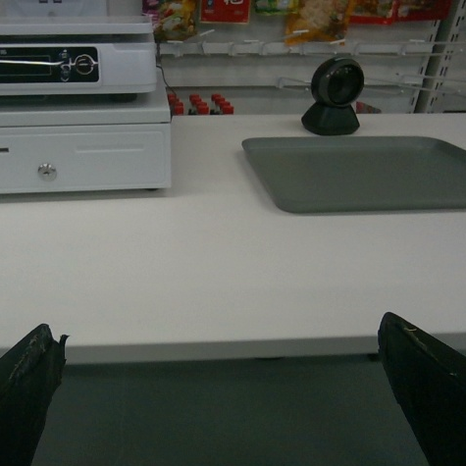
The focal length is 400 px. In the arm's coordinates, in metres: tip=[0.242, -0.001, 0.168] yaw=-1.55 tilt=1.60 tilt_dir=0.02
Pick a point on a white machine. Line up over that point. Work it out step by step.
White machine: pixel (5, 64)
Spot straight below the gripper: below the image
Error right in the image ~ -0.198 m
Error up in the image ~ 0.398 m
Image right, in the arm's axes = (cos(yaw), sin(yaw)) = (cos(-1.55), sin(-1.55)) = (0.021, -1.000)
Image up, in the arm's axes = (-sin(yaw), cos(yaw)) = (1.000, 0.021)
Move = error right * image right + error up * image up = -0.198 * (0.021, -1.000) + 0.398 * (1.000, 0.021) = (0.394, 0.206) m
New position = tip + move = (0.242, -0.001) + (0.394, 0.206) = (0.636, 0.205) m
Length of the move = sqrt(0.394**2 + 0.206**2) = 0.445 m
Lined up before the move (within 0.02 m)? 0.445 >= 0.02, so no
